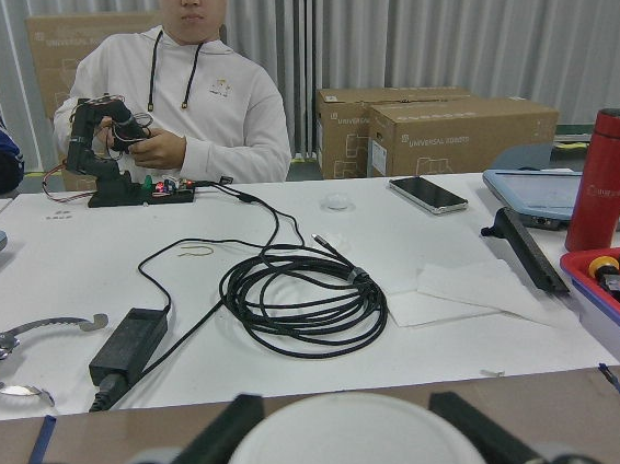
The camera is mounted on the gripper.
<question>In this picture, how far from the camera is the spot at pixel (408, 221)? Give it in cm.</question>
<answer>91.3</answer>
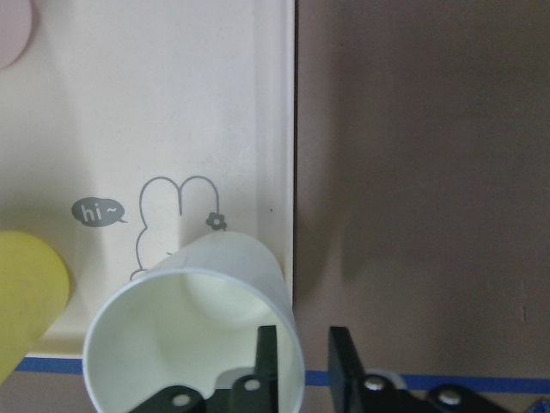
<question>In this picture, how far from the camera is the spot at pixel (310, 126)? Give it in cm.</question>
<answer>19.8</answer>
